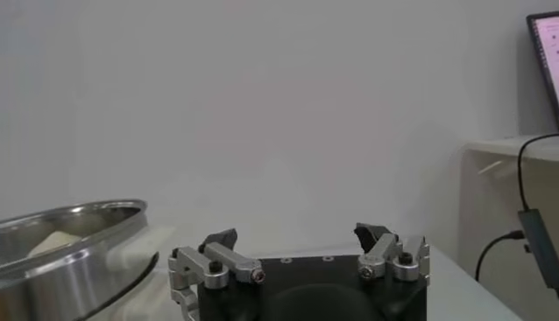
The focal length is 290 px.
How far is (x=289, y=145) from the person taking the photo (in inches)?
25.08

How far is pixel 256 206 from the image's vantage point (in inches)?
26.00

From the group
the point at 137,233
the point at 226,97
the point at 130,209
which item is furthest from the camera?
the point at 226,97

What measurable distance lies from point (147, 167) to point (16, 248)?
261 millimetres

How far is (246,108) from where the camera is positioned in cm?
62.0

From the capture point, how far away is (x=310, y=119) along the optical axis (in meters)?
0.627

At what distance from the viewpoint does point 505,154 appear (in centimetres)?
57.0

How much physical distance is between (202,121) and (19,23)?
0.405 metres

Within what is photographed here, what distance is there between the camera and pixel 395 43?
0.605 metres

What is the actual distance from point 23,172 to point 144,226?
46.5 centimetres

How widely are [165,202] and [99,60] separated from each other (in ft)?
1.063

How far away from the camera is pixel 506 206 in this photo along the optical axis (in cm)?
62.1

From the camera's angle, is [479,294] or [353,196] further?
[353,196]

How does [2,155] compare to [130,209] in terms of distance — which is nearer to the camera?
[130,209]

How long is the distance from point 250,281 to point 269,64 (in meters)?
0.530

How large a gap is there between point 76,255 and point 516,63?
83.9cm

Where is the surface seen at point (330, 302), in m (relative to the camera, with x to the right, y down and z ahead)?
(0.022, 0.061, 0.124)

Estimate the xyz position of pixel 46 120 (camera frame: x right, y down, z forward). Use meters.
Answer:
(-0.489, -0.085, 0.612)

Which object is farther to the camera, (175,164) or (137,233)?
(175,164)

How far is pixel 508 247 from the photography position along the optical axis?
2.004 ft

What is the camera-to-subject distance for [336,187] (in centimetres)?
65.6

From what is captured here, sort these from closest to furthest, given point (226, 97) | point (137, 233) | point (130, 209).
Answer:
point (137, 233)
point (130, 209)
point (226, 97)

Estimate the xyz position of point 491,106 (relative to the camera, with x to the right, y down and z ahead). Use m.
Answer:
(0.468, -0.120, 0.631)
